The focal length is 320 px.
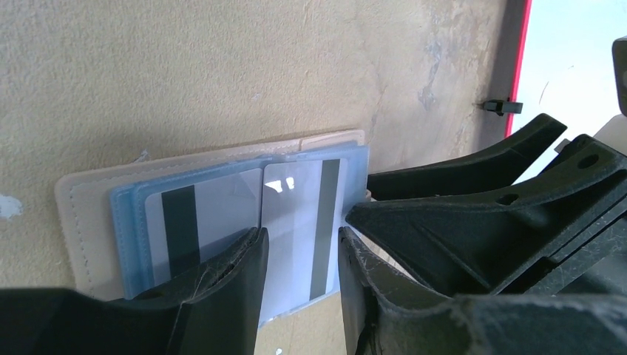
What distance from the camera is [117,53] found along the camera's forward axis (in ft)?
0.324

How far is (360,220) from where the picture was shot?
0.179m

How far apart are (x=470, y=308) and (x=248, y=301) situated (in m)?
0.085

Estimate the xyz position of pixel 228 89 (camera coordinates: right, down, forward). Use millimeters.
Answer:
(-37, -37, 131)

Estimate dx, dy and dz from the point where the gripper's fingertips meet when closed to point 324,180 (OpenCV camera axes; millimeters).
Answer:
(11, -25, 27)

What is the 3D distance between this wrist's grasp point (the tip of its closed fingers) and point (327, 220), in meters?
0.039

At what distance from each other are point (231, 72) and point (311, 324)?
17.6 centimetres

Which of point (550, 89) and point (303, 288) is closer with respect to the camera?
point (303, 288)

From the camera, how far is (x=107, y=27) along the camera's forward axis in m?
0.095

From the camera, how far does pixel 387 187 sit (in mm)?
214

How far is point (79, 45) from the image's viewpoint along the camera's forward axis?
9.1cm

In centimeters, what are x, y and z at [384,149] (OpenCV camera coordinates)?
(5.0, -2.3, 24.0)

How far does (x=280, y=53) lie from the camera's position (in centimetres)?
14.6

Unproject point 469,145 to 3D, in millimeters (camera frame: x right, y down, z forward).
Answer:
(191, -45, 400)

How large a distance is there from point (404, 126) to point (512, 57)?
0.780ft

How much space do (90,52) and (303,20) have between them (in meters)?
0.093

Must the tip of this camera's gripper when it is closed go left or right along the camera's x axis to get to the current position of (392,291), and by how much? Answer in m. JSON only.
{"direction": "right", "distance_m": 0.025}

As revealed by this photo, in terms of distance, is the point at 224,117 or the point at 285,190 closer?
the point at 224,117

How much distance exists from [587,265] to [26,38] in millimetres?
219

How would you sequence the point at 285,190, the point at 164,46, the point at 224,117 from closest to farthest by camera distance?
1. the point at 164,46
2. the point at 224,117
3. the point at 285,190

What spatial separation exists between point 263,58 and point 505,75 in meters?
0.373

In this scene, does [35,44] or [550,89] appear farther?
[550,89]

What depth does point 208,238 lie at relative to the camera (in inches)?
5.34

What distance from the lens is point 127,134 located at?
106mm

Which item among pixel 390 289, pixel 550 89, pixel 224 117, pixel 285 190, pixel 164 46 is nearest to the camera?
pixel 390 289

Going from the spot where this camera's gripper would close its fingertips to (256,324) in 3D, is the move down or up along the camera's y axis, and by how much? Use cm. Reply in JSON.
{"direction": "down", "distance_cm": 2.8}

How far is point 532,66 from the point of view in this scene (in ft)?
1.216
